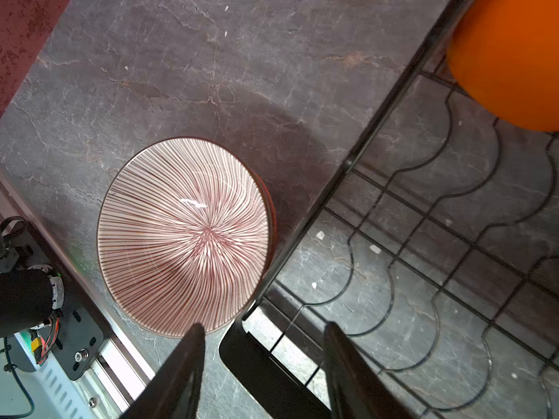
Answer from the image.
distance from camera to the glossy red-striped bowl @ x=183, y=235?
185 millimetres
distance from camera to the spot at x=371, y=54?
228 millimetres
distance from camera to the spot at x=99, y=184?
275 millimetres
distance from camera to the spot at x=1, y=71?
330 millimetres
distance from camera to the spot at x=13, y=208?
298 millimetres
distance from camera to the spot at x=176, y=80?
266 millimetres
